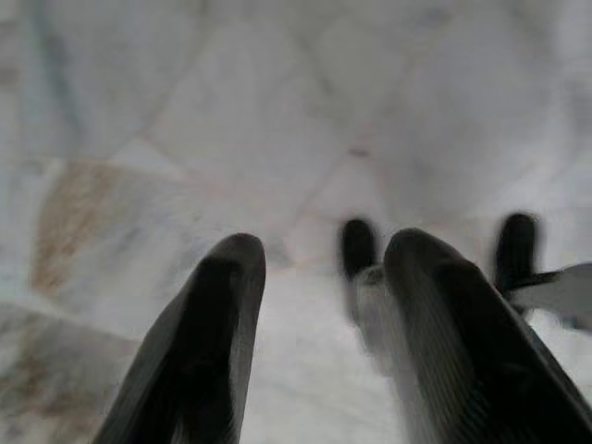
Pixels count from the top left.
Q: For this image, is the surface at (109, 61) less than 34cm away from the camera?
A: nope
